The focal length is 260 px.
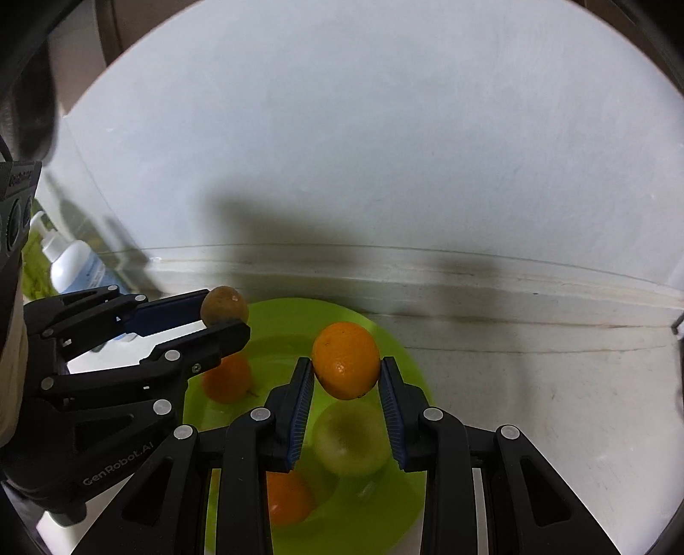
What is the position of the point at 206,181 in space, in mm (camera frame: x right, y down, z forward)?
(-96, -78, 153)

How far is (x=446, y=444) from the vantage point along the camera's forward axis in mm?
62

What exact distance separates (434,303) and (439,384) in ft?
0.21

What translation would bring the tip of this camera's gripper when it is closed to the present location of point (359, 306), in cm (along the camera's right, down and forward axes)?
(1.0, -2.6, 8.7)

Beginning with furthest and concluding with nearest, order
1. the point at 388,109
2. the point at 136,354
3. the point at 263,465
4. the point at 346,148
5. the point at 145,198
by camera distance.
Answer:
1. the point at 136,354
2. the point at 145,198
3. the point at 346,148
4. the point at 388,109
5. the point at 263,465

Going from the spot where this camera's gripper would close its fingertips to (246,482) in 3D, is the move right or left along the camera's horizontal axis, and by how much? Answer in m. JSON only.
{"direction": "left", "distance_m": 0.025}

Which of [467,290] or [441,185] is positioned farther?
[467,290]

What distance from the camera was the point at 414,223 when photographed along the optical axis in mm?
159

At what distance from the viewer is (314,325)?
20.2cm

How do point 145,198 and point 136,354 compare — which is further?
point 136,354

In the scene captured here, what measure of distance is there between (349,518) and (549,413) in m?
0.17

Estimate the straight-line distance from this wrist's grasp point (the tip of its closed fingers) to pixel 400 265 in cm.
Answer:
8.9

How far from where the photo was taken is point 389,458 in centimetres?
14.0

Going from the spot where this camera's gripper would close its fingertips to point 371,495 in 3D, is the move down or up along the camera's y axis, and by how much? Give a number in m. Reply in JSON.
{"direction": "down", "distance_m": 0.089}

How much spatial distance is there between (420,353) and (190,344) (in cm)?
16.1

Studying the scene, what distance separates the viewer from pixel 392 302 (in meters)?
0.20

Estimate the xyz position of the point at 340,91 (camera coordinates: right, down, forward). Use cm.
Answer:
(-0.2, -9.7, 9.9)

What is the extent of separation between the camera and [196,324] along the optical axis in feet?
0.79

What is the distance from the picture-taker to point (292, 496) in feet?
0.37

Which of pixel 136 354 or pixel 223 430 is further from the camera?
pixel 136 354

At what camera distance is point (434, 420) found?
0.07 metres

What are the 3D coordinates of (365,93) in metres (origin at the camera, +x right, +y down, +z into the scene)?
(0.009, -0.095, 0.098)

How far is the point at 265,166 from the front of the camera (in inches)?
5.52

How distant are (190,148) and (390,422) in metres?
0.19

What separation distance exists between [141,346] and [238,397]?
163mm

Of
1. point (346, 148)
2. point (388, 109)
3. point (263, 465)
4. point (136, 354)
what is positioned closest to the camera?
point (263, 465)

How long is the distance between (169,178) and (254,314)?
13.2cm
